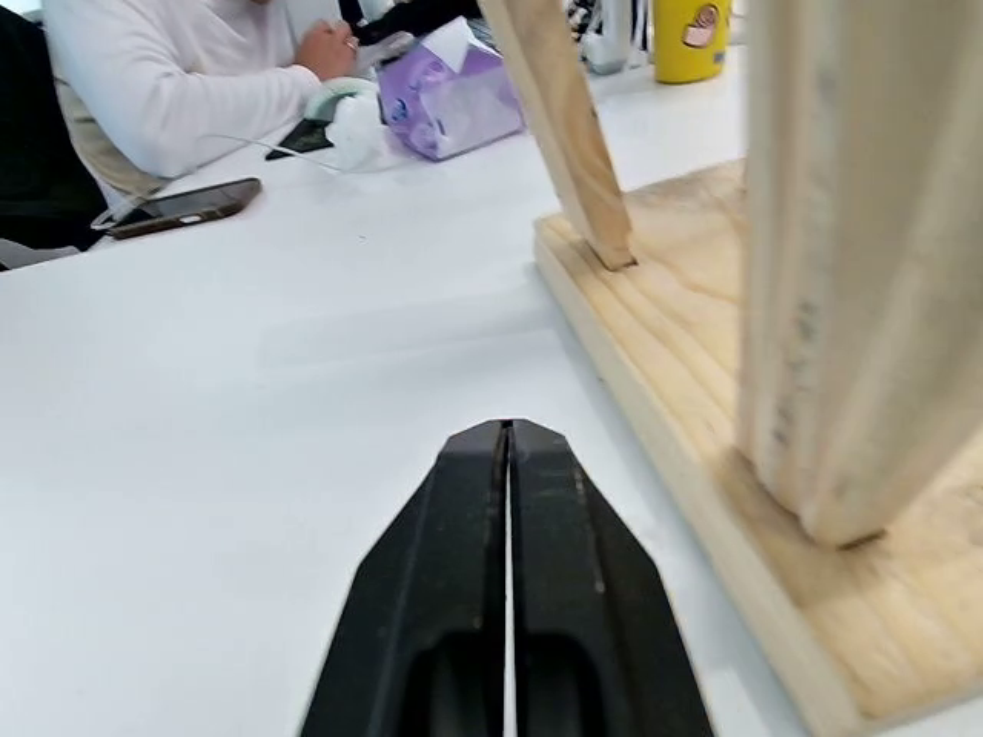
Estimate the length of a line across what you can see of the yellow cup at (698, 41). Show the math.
Physical size ~ 6.6 cm
Edge pixels: (655, 41), (727, 41)
Size in the image = 727 - 655 = 72 px
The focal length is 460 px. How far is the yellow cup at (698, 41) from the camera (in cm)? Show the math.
Distance from the camera = focal length * physical size / size in the image = 460 * 6.6 / 72 = 42.2 cm
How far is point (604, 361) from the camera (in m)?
0.190
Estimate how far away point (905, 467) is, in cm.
8.7
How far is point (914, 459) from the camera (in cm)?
8.6
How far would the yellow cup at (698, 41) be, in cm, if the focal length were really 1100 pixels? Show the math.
Distance from the camera = focal length * physical size / size in the image = 1100 * 6.6 / 72 = 100.8 cm
